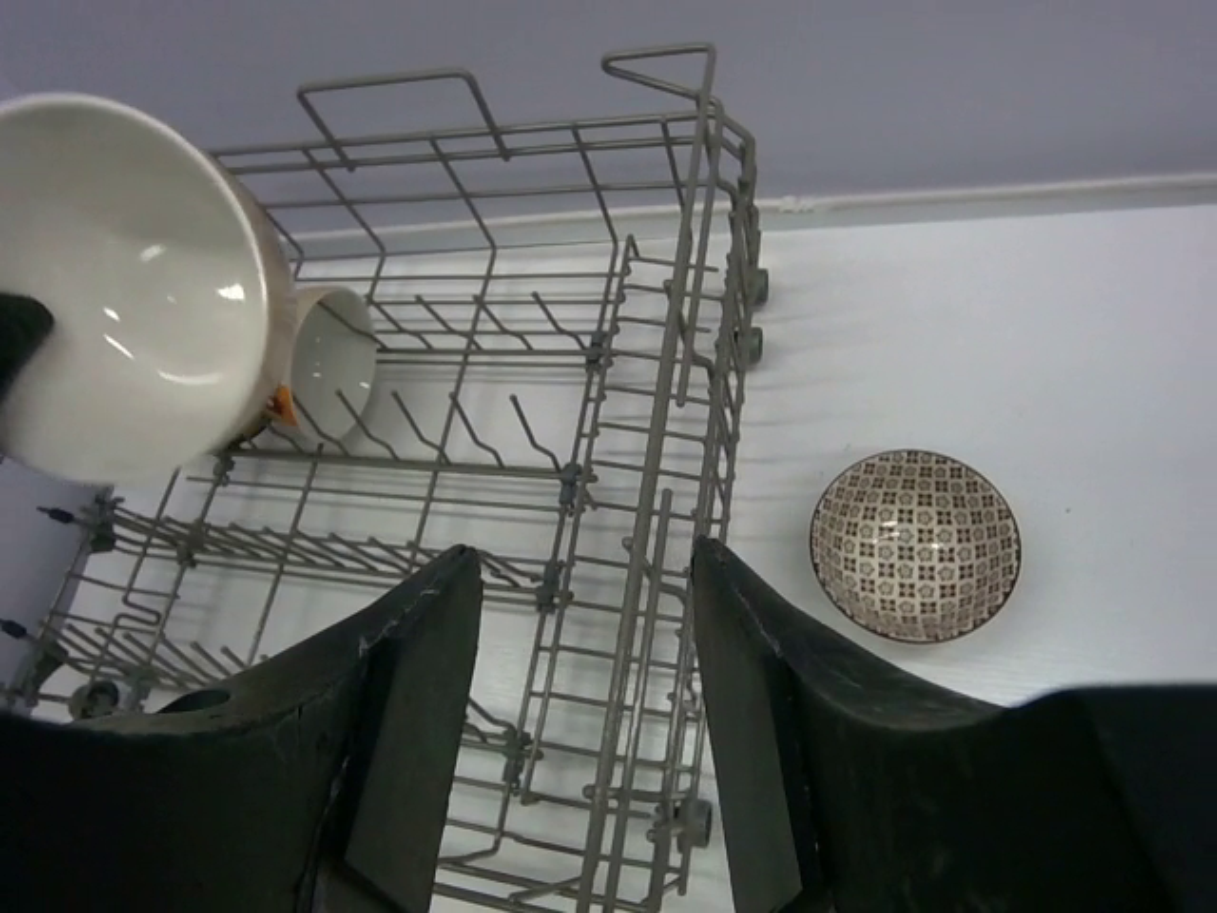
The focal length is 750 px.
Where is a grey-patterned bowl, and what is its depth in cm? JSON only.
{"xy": [915, 543], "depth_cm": 48.9}
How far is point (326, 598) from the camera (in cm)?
56.7
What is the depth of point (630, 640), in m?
0.276
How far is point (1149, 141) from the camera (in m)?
0.517
